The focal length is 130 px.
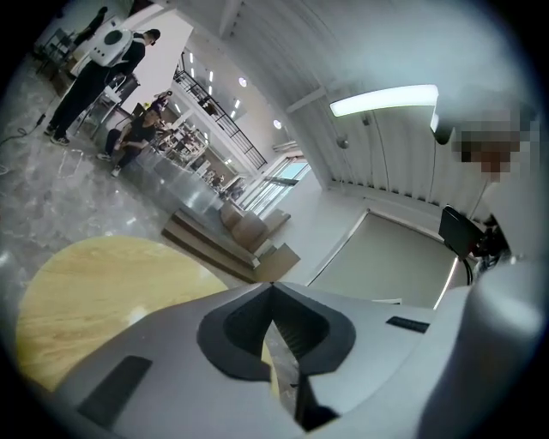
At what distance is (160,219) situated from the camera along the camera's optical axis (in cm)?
147.3

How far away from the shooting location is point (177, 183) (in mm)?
2322

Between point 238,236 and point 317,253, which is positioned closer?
point 317,253

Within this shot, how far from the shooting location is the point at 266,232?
9.295 feet

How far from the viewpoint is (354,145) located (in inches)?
63.68

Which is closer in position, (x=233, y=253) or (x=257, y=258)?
(x=233, y=253)

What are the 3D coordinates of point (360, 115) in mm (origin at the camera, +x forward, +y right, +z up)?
(1161, 1111, 1306)

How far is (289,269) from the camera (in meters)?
2.21

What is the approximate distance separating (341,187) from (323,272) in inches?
68.89

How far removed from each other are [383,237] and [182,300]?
2486mm

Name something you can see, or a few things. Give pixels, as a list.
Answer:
- table (95, 292)

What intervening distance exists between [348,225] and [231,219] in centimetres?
239.3

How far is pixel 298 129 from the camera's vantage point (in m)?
2.05

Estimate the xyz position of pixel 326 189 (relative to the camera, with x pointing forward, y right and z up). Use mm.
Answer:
(2839, 1272, 712)

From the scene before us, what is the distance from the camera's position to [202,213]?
2240 millimetres

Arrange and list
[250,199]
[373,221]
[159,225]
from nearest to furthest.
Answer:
[159,225], [373,221], [250,199]

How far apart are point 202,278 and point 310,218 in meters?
2.52

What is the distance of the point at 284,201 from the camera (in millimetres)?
3557
